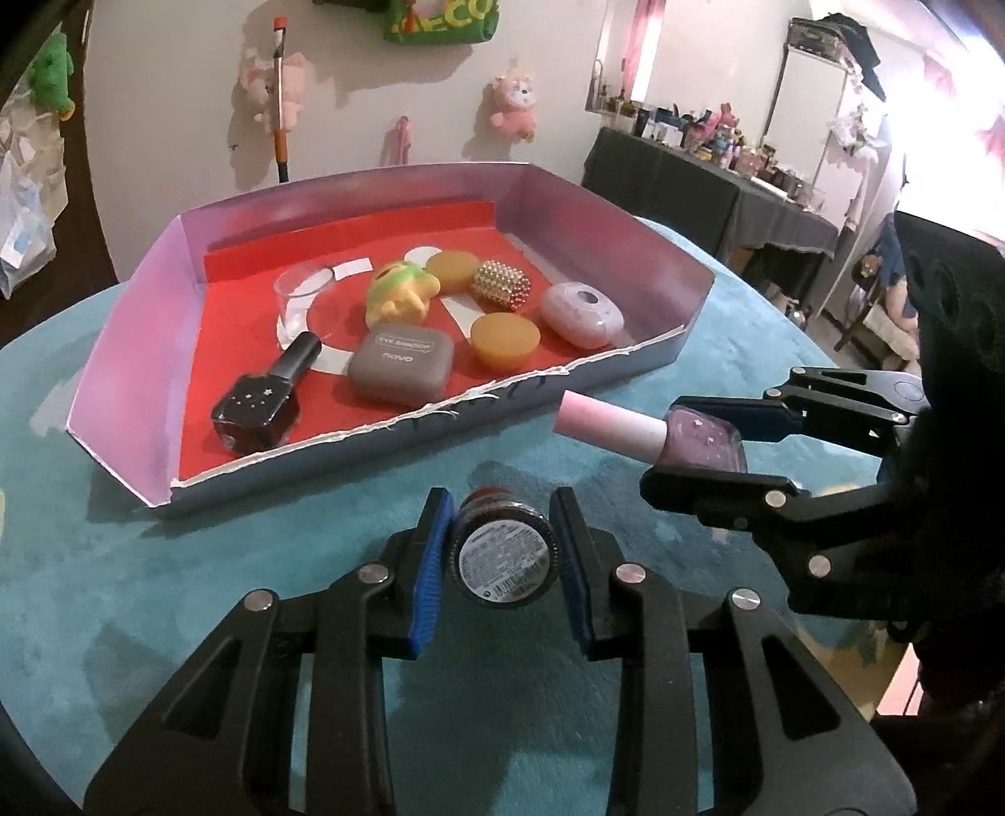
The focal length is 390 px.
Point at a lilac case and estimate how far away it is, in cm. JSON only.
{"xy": [581, 306], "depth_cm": 22.1}
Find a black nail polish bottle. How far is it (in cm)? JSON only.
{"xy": [263, 402], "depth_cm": 14.5}
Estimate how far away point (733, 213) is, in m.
0.890
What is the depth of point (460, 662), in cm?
11.2
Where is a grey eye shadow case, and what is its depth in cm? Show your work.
Pixel: (402, 367)
Edge pixels: (353, 354), (450, 374)
Span in pixels = √((450 − 353)² + (374 − 354)²) = 99 px
Physical span ≈ 4.8 cm
Depth = focal length × physical span ÷ span in pixels = 390 × 4.8 ÷ 99 = 18.9 cm
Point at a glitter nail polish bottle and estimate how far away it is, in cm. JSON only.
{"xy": [506, 558], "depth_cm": 9.7}
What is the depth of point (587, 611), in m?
0.071
